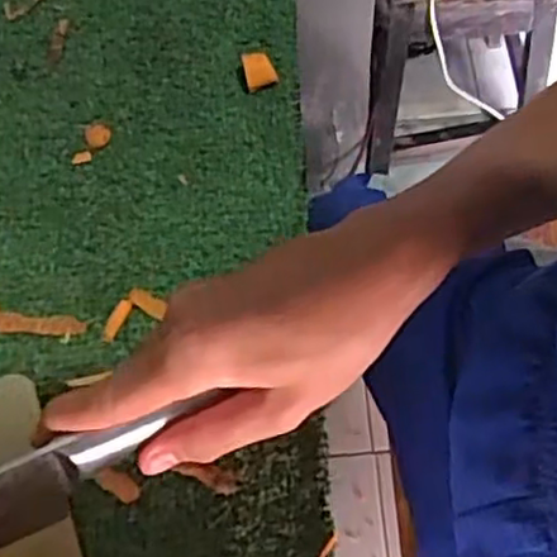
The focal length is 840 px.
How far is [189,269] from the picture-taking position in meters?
0.410

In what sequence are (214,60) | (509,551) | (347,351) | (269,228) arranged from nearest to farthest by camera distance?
(347,351) → (269,228) → (214,60) → (509,551)

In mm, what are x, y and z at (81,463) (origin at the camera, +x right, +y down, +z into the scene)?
(-74, 69, 332)

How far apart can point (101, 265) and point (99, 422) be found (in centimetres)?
10.7

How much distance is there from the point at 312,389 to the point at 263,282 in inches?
1.72

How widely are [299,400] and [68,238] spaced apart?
0.528 feet

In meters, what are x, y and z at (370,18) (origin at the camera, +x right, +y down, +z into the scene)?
(0.133, -0.377, 1.176)

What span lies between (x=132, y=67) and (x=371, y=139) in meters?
1.025

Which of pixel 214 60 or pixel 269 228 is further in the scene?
pixel 214 60

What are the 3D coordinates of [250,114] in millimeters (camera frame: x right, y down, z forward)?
(-15, -89, 446)

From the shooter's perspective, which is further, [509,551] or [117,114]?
[509,551]

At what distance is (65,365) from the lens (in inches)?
15.46

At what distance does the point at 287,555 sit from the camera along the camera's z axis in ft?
1.157

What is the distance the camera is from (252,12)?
477mm

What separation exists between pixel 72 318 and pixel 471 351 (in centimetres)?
28.1

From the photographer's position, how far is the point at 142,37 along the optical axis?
0.473 meters

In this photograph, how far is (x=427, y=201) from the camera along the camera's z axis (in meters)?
0.342

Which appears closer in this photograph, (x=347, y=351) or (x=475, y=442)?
(x=347, y=351)

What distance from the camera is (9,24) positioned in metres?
0.484

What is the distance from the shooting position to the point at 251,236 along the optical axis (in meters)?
0.414

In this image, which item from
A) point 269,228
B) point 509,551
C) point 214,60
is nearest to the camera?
point 269,228

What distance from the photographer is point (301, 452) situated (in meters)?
0.366

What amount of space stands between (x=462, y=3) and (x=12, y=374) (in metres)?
1.001
